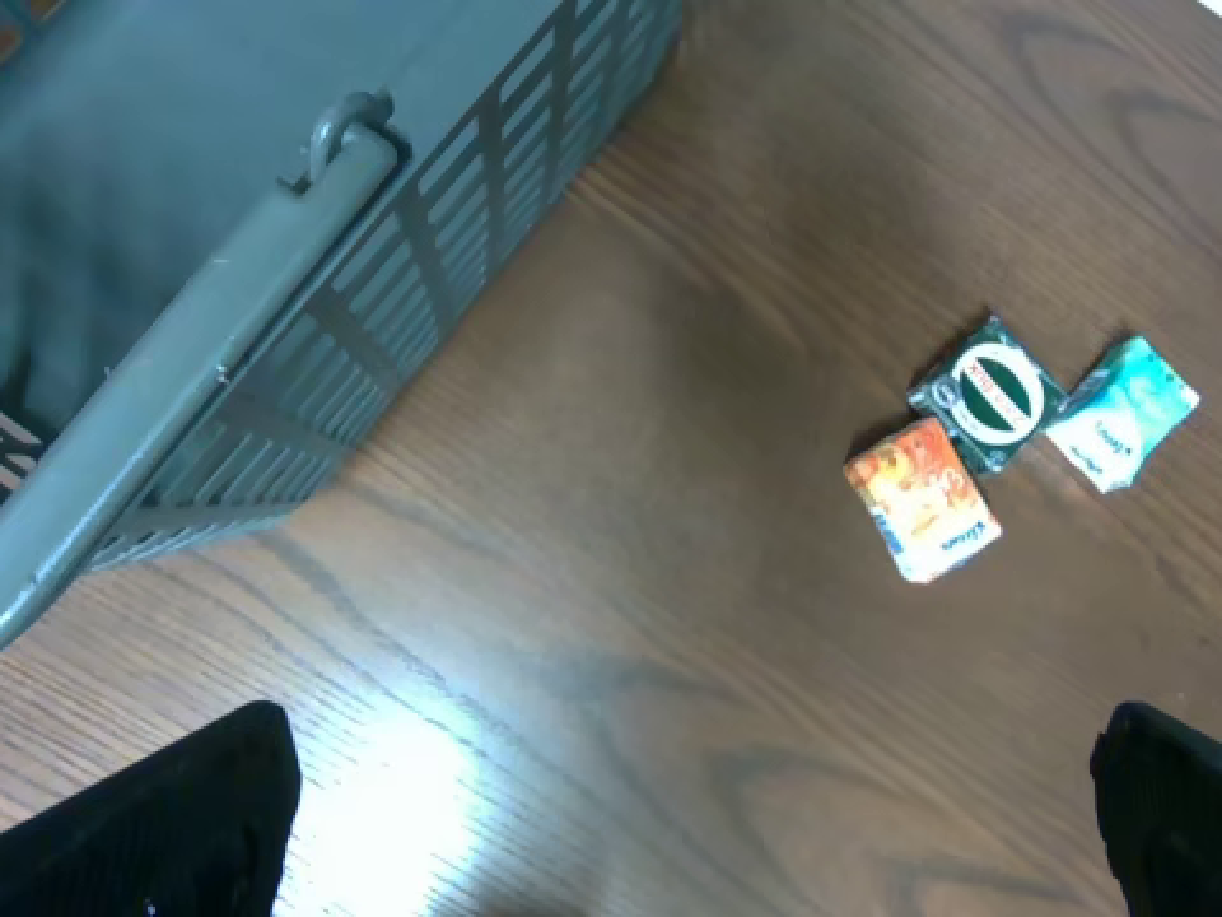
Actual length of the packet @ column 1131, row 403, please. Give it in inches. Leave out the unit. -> 3.0
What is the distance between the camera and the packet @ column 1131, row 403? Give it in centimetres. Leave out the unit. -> 45.1
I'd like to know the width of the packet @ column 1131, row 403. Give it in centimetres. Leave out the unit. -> 5.0
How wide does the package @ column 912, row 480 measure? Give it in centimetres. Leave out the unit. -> 5.4
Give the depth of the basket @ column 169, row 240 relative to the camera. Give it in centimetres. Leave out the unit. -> 41.4
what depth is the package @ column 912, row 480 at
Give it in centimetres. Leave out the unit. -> 42.9
